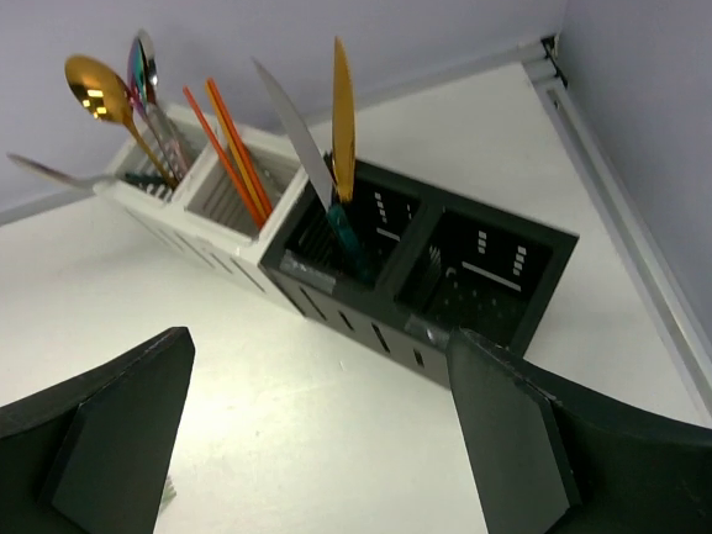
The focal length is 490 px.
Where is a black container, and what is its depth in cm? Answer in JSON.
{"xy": [457, 260], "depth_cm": 40.5}
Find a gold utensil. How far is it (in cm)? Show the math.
Position in the image: (343, 127)
Edge pixels: (343, 47), (343, 202)
Size in pixels = 202 - 47 = 155 px
True size ~ 11.1 cm
Distance from the camera = focal length * true size / size in pixels = 490 * 11.1 / 155 = 35.1 cm
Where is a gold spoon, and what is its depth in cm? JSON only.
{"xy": [96, 86], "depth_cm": 41.5}
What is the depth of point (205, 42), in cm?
48.6
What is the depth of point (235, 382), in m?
0.46
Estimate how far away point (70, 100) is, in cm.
51.7
